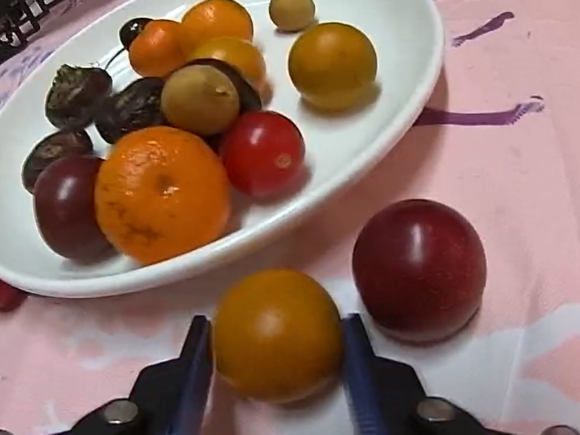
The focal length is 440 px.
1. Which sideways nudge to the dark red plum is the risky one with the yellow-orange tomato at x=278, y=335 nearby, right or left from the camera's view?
Left
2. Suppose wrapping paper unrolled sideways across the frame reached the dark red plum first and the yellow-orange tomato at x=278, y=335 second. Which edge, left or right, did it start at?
Right
